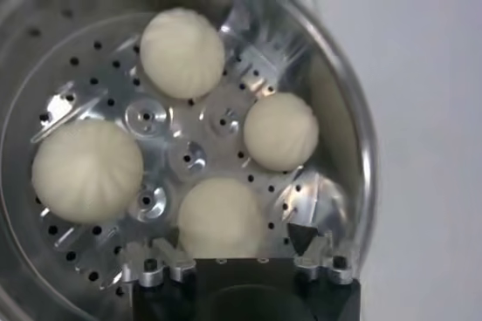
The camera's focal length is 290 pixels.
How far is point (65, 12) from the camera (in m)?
0.225
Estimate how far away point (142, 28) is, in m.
0.268
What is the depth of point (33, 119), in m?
0.221
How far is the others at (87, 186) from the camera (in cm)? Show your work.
Physical span ≈ 7.2 cm
Endpoints: (87, 119), (87, 223)
Span in pixels = 223 - 119 = 104 px
Depth = focal length · physical span / span in pixels = 290 · 7.2 / 104 = 20.1 cm
